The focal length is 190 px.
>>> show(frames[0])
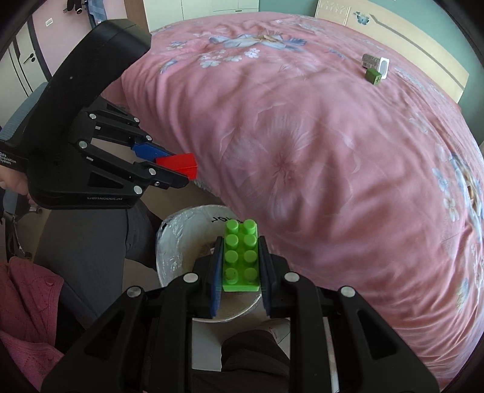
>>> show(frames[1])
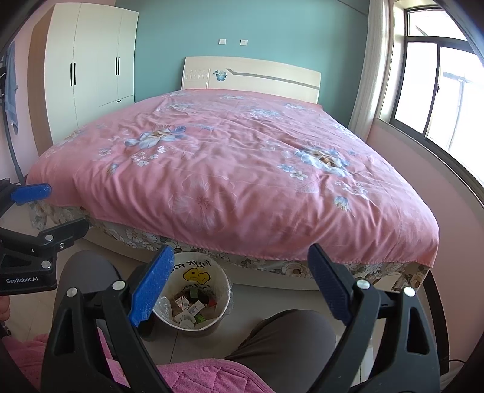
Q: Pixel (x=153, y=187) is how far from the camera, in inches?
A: 16.0
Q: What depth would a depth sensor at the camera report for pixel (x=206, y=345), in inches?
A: 20.8
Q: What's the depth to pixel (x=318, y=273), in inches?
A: 3.6
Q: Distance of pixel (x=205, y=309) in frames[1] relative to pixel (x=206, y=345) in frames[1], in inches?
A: 6.0
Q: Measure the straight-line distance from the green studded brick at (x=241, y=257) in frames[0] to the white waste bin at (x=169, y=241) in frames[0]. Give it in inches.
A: 12.6
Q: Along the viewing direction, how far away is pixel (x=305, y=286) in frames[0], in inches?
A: 2.6
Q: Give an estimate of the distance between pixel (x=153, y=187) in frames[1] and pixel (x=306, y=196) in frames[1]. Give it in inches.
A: 14.1
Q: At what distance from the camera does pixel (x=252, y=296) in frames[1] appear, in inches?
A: 28.5
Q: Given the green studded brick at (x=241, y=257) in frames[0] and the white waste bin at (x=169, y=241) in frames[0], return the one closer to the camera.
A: green studded brick
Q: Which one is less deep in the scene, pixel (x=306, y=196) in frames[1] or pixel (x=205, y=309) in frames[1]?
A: pixel (x=306, y=196) in frames[1]
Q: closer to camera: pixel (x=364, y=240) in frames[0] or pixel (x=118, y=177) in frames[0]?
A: pixel (x=118, y=177) in frames[0]
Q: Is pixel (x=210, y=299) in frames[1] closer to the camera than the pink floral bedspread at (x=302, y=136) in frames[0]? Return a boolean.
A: False
